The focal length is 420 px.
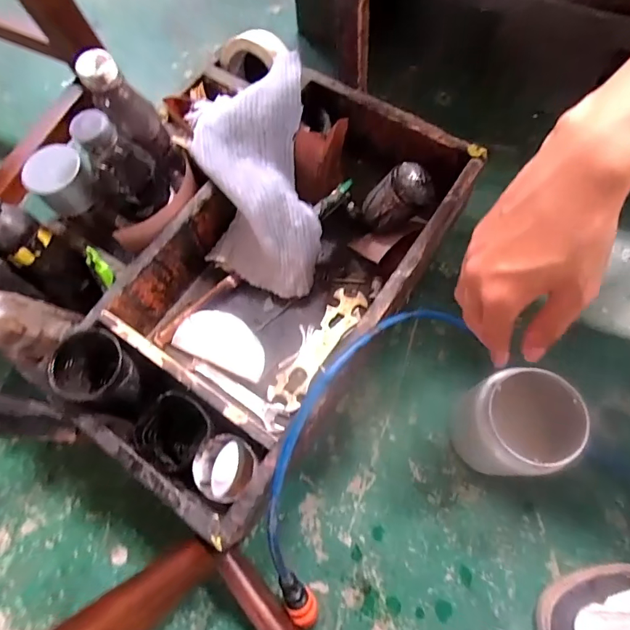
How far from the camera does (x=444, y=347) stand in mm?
491

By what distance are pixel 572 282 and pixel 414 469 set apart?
0.283 meters

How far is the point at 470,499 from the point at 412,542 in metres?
0.076

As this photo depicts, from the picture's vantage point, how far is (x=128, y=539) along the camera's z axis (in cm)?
44.7

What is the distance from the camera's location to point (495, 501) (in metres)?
0.441

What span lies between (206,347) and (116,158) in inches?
8.41

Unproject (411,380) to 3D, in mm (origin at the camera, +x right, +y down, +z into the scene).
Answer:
(113, 76, 490)

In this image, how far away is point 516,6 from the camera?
508mm

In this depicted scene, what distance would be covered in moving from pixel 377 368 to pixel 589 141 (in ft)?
1.050

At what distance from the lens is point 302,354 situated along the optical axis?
487mm

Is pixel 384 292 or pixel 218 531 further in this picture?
pixel 384 292

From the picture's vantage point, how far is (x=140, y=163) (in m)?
0.404

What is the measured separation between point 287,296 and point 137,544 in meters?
0.315

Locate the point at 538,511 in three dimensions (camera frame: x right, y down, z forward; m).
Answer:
(0.233, 0.206, 0.437)

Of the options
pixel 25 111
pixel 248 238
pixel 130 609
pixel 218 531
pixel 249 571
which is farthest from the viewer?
pixel 25 111

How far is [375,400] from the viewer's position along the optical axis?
48.6 centimetres

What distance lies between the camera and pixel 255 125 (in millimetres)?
453

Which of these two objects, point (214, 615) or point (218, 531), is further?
point (214, 615)

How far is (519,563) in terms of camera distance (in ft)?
1.380

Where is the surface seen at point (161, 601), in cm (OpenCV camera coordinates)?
(-9.0, 16.8, 24.6)

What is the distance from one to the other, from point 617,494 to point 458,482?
160 mm

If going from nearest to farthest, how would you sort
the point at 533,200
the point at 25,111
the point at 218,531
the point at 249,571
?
the point at 533,200 < the point at 218,531 < the point at 249,571 < the point at 25,111

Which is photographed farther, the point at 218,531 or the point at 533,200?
the point at 218,531
